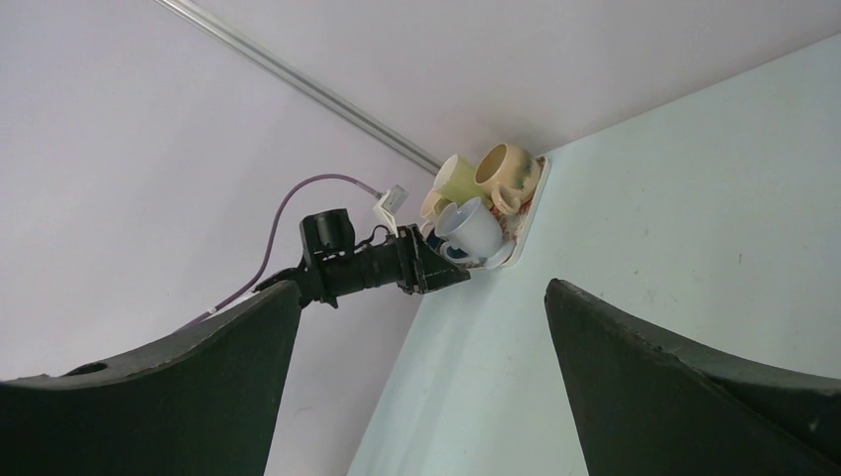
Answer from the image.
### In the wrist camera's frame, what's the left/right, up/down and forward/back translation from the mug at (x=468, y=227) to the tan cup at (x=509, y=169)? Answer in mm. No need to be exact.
right 64, up 93, back 10

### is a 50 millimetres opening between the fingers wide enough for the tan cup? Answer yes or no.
no

